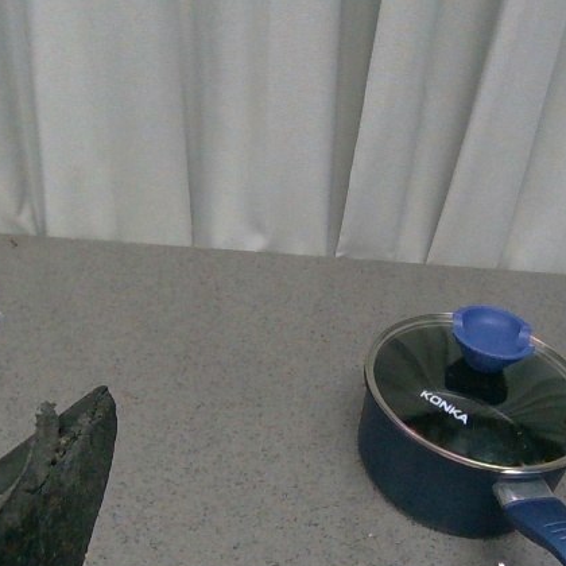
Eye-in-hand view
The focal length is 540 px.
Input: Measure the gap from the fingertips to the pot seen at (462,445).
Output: 28.0 cm
